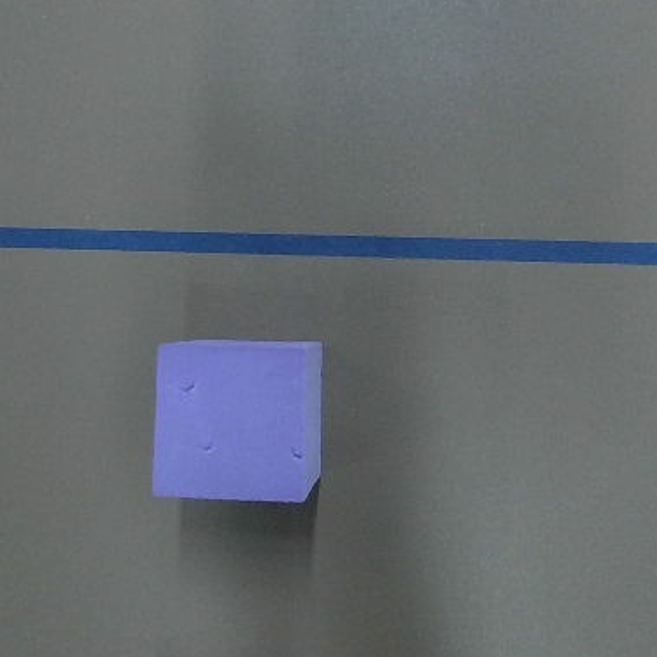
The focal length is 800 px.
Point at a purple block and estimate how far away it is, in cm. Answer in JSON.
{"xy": [236, 429], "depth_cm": 31.8}
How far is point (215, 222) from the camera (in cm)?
38.7
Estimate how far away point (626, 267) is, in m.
0.364
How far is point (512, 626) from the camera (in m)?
0.357
